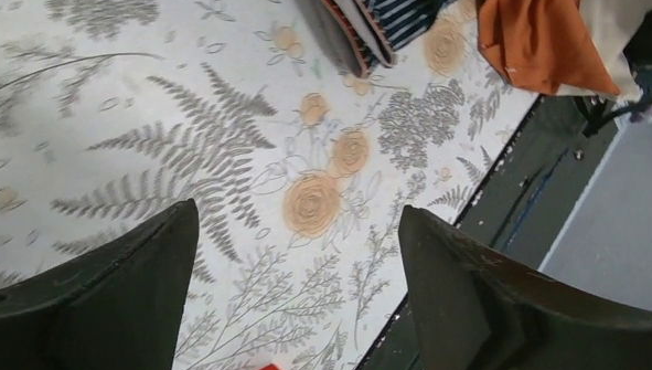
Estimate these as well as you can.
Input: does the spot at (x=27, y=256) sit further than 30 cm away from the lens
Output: no
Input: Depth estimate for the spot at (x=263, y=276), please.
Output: 28 cm
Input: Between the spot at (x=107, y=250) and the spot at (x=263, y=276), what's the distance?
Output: 18 cm
